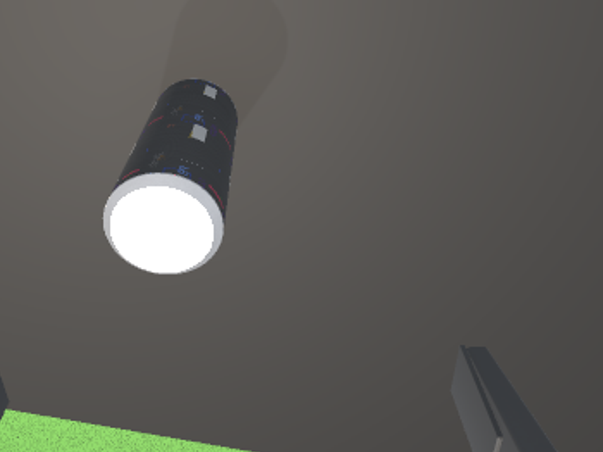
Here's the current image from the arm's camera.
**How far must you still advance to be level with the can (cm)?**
About 11.2 centimeters.

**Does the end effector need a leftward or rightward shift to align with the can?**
Left.

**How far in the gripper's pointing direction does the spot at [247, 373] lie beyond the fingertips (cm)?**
About 23.9 centimeters.

